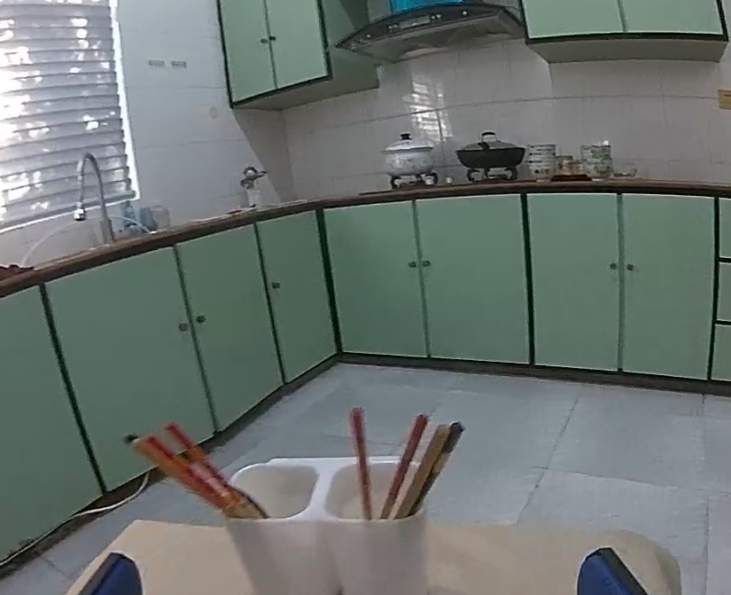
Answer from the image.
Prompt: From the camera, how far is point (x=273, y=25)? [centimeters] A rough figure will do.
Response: 247

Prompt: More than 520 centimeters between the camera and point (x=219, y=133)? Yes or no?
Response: No

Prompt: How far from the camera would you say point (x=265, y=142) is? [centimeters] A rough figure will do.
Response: 297

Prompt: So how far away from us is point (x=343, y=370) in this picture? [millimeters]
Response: 2536

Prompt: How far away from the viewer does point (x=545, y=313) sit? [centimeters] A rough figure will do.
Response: 208

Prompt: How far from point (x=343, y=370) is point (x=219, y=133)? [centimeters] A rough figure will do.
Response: 137

